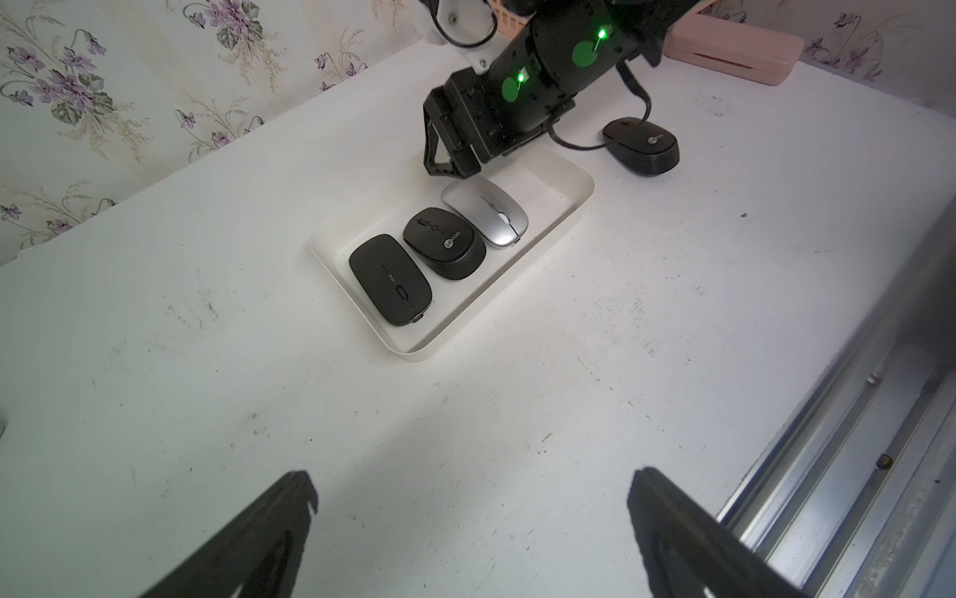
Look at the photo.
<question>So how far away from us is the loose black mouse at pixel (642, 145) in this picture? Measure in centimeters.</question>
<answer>Around 39.0 centimeters</answer>
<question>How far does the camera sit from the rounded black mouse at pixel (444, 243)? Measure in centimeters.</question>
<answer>Around 34.8 centimeters</answer>
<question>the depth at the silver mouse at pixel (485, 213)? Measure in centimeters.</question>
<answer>Around 38.4 centimeters</answer>
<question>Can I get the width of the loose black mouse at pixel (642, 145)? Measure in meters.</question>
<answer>Around 0.059 meters</answer>
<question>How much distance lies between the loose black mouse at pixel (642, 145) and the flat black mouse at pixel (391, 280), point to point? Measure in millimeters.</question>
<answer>Around 322 millimeters</answer>
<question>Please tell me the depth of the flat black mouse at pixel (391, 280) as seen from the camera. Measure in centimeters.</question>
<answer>Around 34.0 centimeters</answer>
